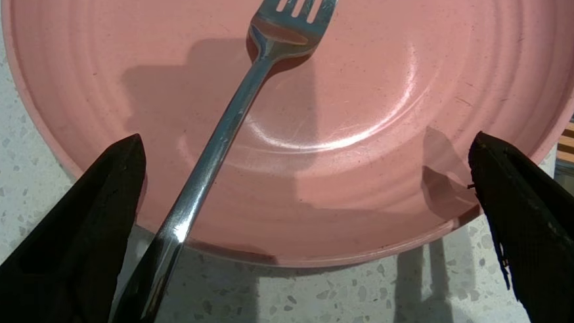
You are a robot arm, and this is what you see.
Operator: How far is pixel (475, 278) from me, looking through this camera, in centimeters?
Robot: 15.6 centimeters from the camera.
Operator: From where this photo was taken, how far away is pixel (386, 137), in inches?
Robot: Its depth is about 6.1 inches.
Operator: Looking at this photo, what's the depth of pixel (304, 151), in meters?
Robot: I'd estimate 0.153 meters.
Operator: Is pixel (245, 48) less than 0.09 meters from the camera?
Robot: No
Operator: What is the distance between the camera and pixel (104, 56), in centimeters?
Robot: Looks like 15.7 centimeters.
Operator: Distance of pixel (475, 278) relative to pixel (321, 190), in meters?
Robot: 0.065 meters
